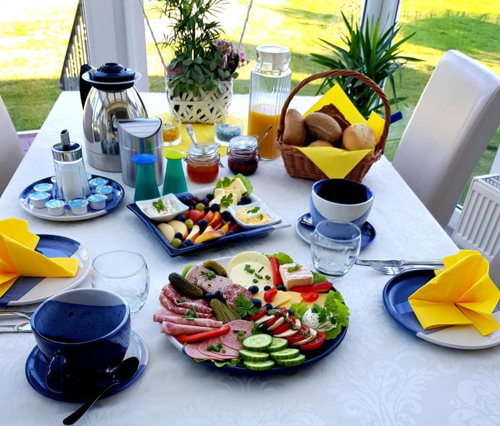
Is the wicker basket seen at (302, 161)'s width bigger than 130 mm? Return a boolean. true
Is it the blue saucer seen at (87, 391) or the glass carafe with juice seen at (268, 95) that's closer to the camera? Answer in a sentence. Weighing the blue saucer seen at (87, 391) against the glass carafe with juice seen at (268, 95) for camera distance, the nearer is the blue saucer.
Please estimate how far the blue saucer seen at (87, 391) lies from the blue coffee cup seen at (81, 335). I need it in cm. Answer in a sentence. Measured point to point, the blue saucer seen at (87, 391) and the blue coffee cup seen at (81, 335) are 7.7 cm apart.
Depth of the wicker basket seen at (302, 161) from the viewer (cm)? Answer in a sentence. The distance from the camera to the wicker basket seen at (302, 161) is 161.2 cm.
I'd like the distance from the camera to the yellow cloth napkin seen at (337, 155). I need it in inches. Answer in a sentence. The camera sees the yellow cloth napkin seen at (337, 155) at a depth of 62.1 in.
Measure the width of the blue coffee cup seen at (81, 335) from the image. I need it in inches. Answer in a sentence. The real width of the blue coffee cup seen at (81, 335) is roughly 5.2 in.
